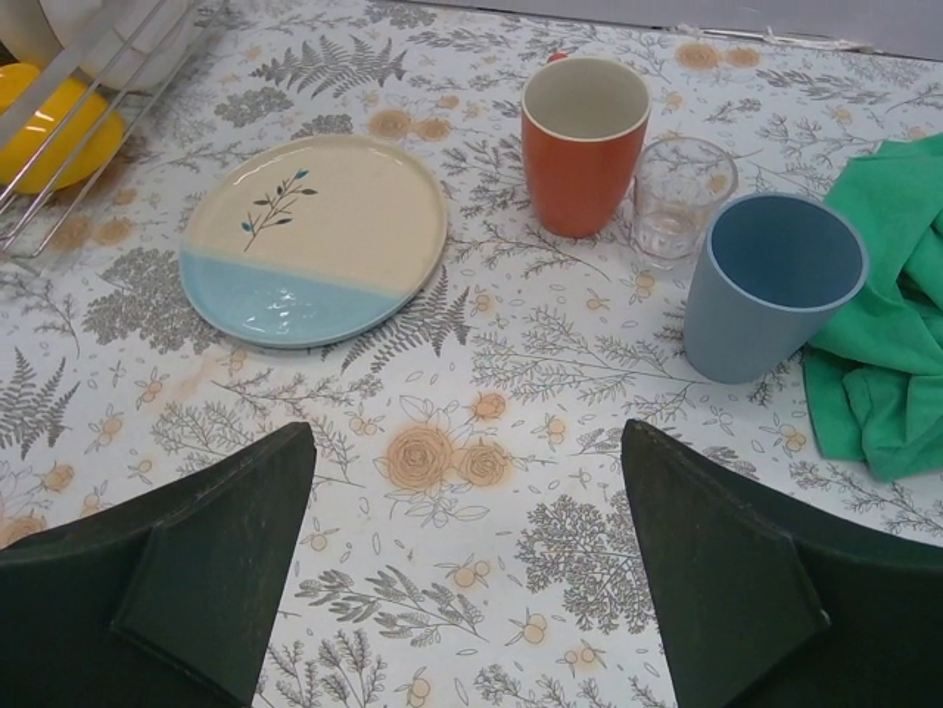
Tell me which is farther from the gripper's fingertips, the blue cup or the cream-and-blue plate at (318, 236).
cream-and-blue plate
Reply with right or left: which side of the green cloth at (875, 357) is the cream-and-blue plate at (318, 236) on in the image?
left
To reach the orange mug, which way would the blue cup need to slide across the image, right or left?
left
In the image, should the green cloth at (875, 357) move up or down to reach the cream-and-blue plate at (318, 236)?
up
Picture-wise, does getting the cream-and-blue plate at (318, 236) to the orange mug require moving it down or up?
up
